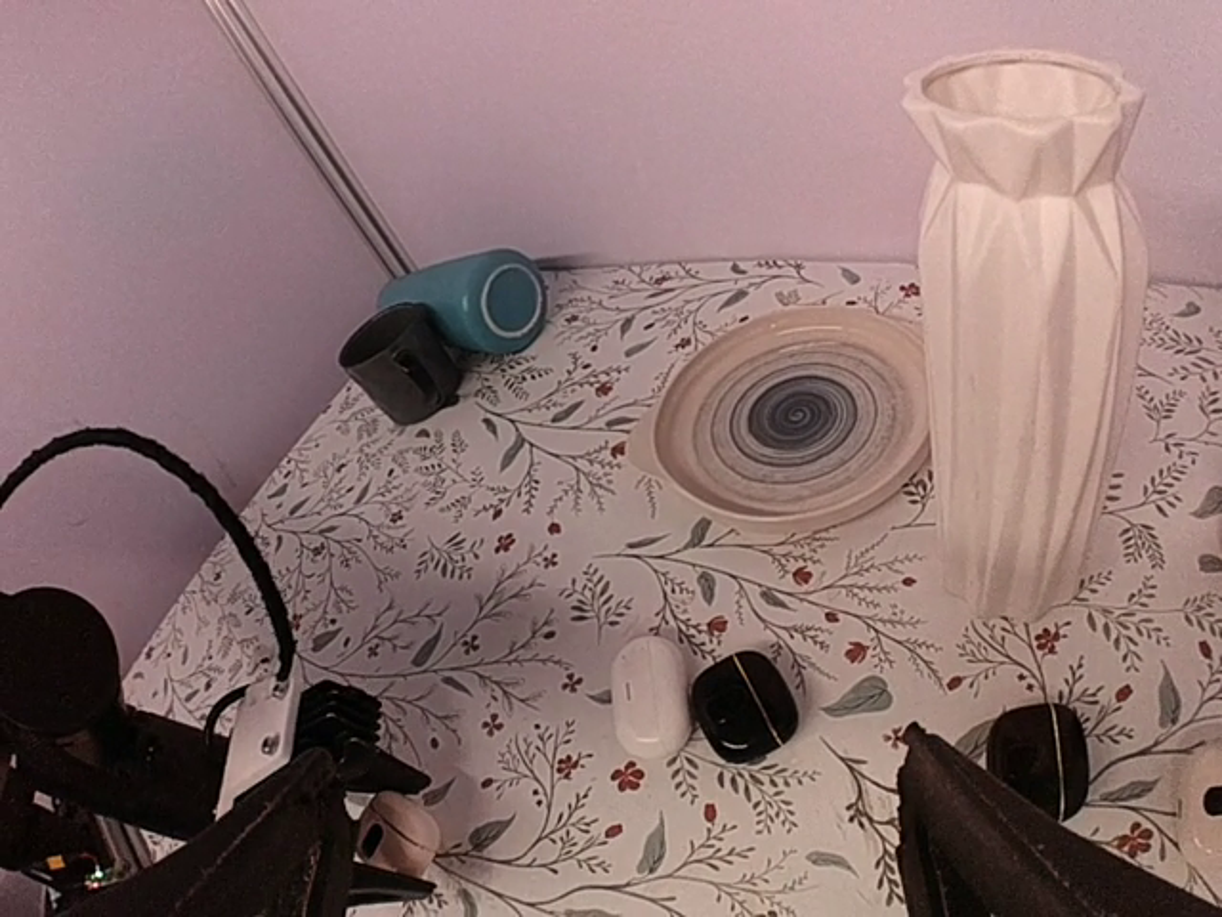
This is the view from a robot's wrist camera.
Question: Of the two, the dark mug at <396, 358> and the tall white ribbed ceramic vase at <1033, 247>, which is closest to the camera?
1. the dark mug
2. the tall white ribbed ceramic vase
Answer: 2

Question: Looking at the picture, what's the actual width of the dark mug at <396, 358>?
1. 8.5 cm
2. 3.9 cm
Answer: 1

